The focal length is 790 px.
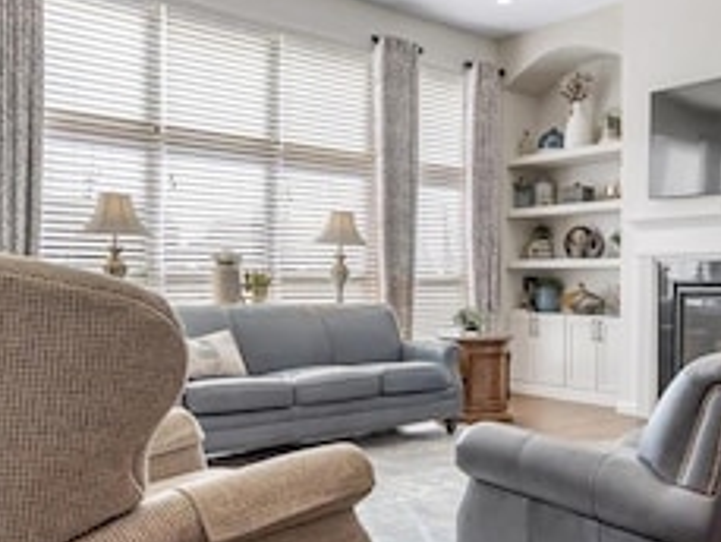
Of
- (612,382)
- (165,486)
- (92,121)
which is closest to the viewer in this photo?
(165,486)

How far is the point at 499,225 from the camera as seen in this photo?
7267mm

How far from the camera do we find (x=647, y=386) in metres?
5.79

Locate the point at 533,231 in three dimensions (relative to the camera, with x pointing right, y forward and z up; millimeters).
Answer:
(1748, 7526, 371)

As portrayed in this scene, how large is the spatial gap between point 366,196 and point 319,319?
1525mm

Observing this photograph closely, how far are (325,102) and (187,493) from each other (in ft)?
16.8

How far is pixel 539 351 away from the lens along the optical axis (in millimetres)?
7050

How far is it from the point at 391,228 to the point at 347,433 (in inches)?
86.4

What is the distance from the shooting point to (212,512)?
61.8 inches

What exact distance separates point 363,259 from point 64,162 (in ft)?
7.65

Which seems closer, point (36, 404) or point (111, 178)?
point (36, 404)

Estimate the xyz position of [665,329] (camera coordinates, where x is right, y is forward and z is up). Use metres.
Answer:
(2.36, 5.71, -0.45)

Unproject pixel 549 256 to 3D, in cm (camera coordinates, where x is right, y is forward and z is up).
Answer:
(184, 728, 12)

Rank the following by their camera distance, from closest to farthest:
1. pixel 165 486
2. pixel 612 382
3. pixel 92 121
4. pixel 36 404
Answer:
pixel 36 404, pixel 165 486, pixel 92 121, pixel 612 382

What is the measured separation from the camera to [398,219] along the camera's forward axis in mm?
6562

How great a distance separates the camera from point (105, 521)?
4.91 ft

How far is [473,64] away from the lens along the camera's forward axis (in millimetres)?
7197

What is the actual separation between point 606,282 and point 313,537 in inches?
226

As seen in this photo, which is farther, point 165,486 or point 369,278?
point 369,278

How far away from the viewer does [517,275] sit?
24.6 ft

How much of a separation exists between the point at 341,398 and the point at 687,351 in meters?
2.64

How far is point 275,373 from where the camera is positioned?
506cm
